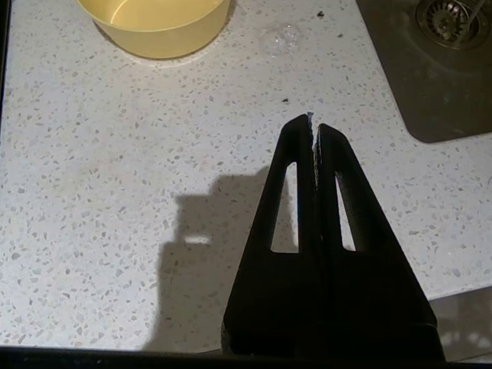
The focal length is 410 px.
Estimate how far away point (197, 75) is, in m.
0.318
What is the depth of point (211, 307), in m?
0.244
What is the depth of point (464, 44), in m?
0.625
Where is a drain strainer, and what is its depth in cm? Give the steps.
Position in the image: (443, 12)
Opposite edges: (416, 20), (487, 20)
Apparent span = 487 - 416 = 71 px
Real span ~ 11.4 cm
Distance from the camera = focal length * real span / apparent span = 410 * 11.4 / 71 = 65.8 cm
